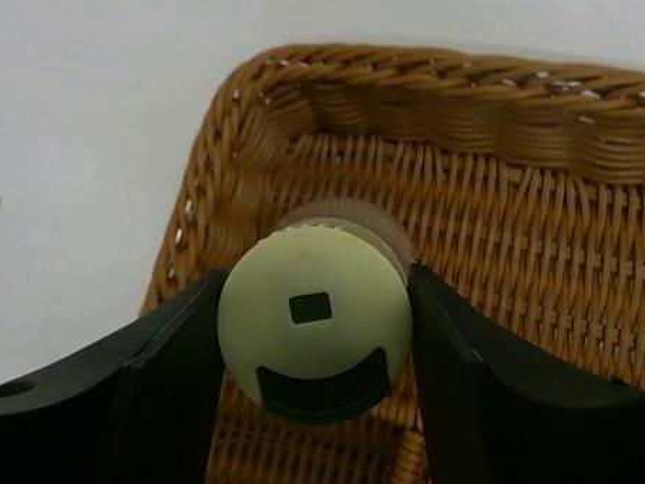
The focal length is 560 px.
[request] Camera distance of the spot at pixel 177,329, in centimetres?
[reply] 10.4 cm
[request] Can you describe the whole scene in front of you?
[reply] A brown woven basket sits on a plain whitish surface and fills much of the view. Above it, two black gripper fingers come in from the lower left and right, with a round, pale yellow-green item between them. The item has a small dark rectangle and a dark curved shape on its top.
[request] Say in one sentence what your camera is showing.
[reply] A black gripper is holding a round, pale yellow-green object with dark markings above a brown wicker basket.
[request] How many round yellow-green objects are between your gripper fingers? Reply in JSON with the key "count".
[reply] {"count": 1}
[request] What's the depth to the spot at pixel 138,158, in centimetres?
[reply] 29.4 cm
